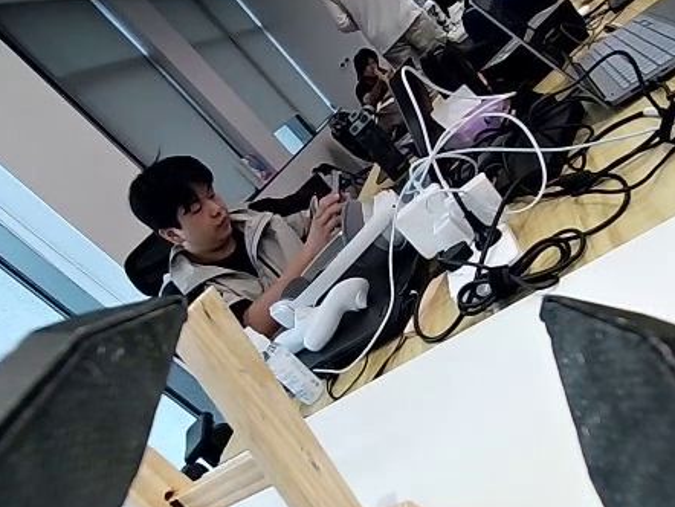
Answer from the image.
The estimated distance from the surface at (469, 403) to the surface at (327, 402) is 26.2 centimeters.
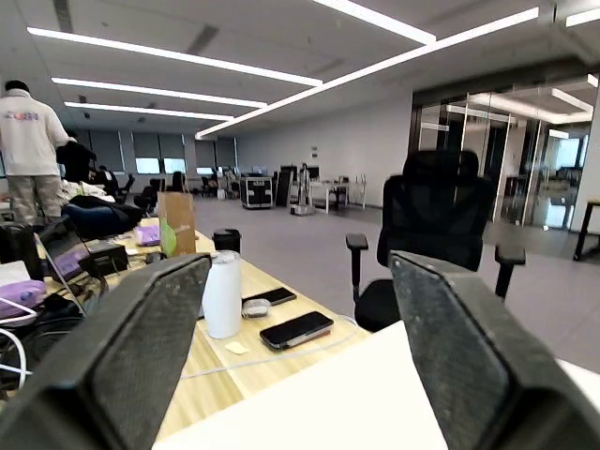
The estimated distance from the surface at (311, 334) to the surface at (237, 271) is 19.9 centimeters.
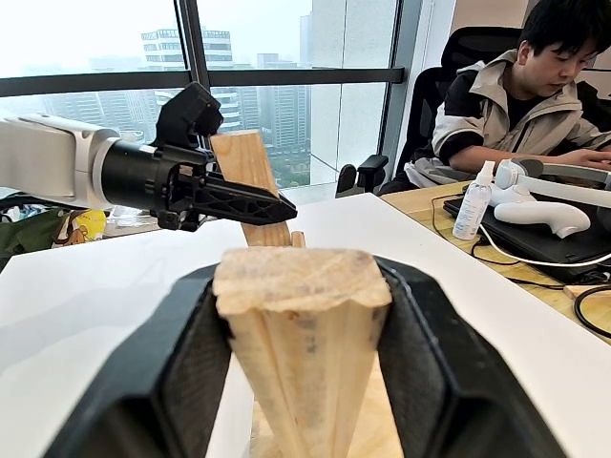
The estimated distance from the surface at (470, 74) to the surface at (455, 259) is 77.3 centimeters.
